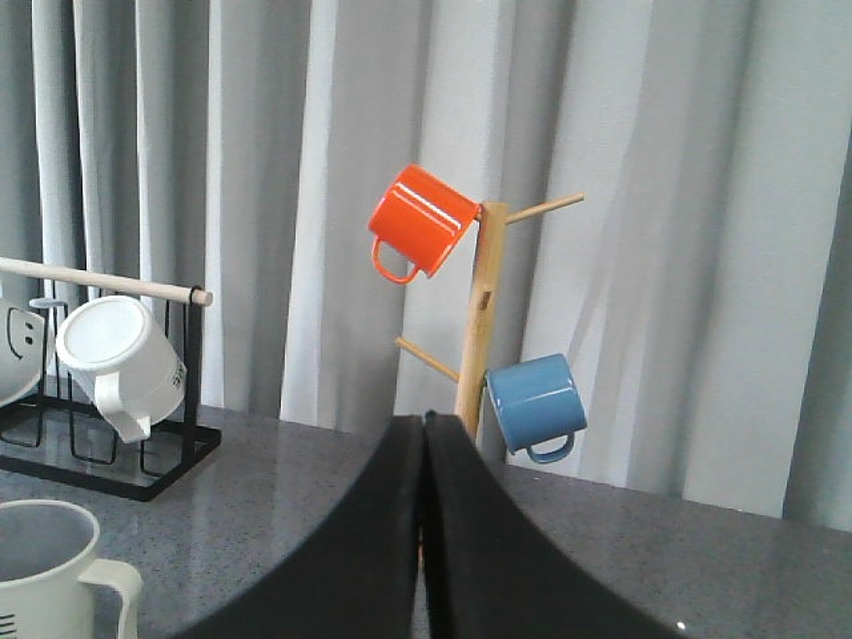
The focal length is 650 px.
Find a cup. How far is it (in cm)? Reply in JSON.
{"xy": [534, 393], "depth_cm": 53.2}
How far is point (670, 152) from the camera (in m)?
0.624
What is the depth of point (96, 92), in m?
0.765
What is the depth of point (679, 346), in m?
0.671
